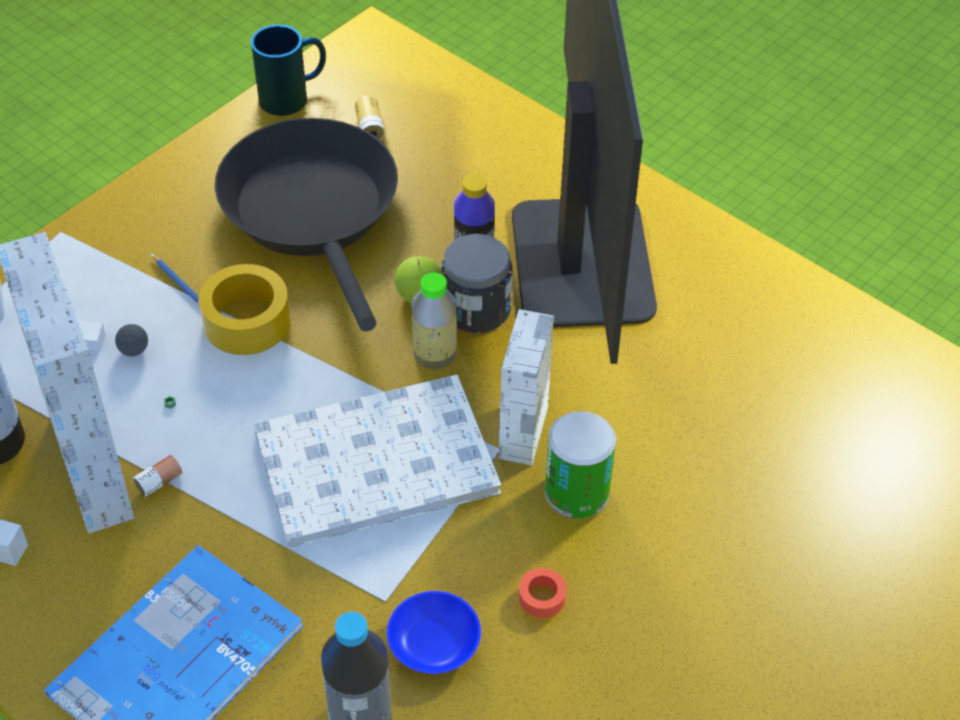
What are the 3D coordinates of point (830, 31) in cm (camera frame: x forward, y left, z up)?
(337.2, -72.9, 68.4)

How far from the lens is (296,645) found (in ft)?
5.67

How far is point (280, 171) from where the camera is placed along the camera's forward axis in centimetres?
219.0

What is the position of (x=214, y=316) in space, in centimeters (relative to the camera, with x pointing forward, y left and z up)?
(196.1, 32.1, 5.3)

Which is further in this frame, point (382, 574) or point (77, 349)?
point (382, 574)

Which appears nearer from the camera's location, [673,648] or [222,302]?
[673,648]

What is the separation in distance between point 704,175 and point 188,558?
1.61m

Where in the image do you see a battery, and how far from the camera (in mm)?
(369,116), 2219 mm

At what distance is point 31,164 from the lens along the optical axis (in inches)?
121.87

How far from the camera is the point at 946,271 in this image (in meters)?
2.94

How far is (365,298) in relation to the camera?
1.97 meters

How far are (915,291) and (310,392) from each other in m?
1.38

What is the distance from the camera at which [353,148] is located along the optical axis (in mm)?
2196

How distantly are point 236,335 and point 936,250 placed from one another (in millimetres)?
1528

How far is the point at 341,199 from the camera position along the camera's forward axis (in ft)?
7.07

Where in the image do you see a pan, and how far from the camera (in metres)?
(309, 192), 2.164 metres

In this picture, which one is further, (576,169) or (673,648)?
(576,169)

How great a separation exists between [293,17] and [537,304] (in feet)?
5.16

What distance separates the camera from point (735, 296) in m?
2.06
